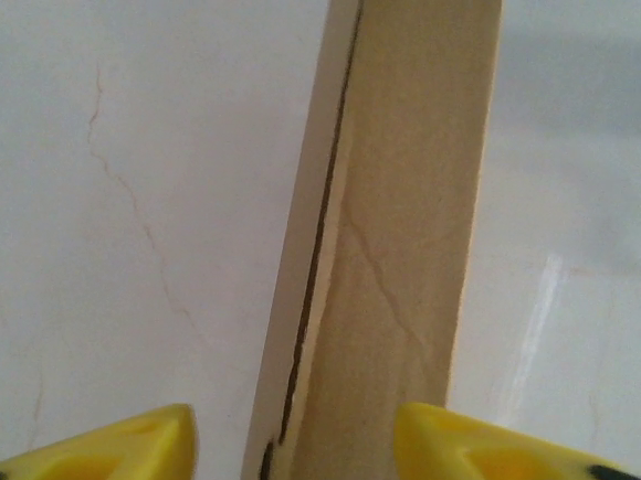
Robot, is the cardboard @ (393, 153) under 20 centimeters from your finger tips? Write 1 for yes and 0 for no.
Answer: 1
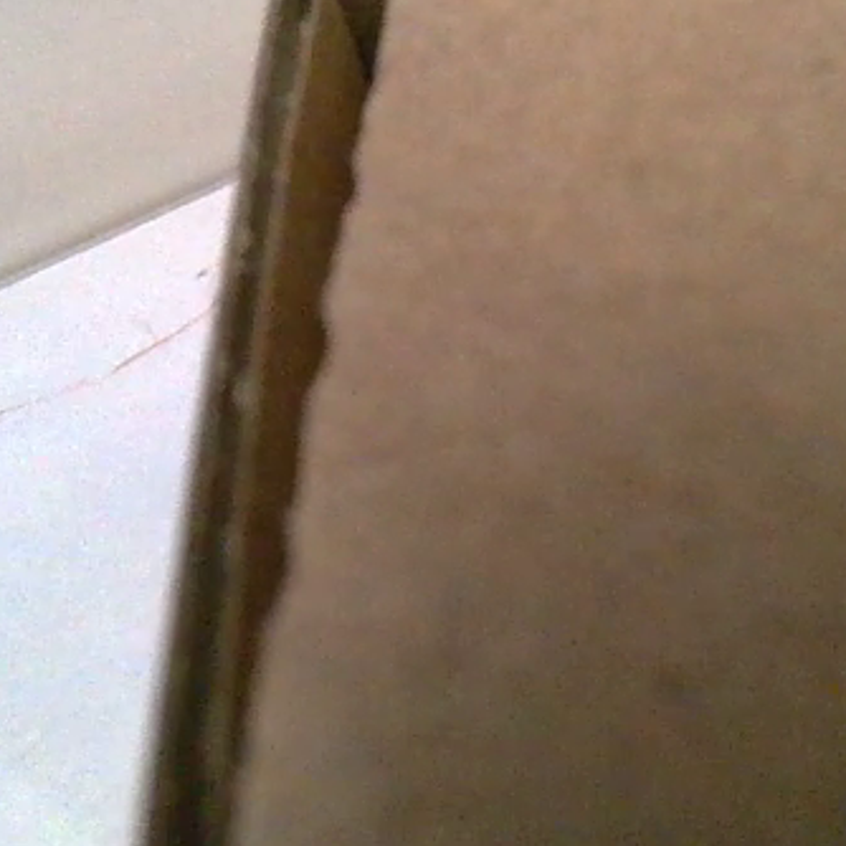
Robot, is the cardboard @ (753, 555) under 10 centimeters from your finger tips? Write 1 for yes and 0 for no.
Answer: 1
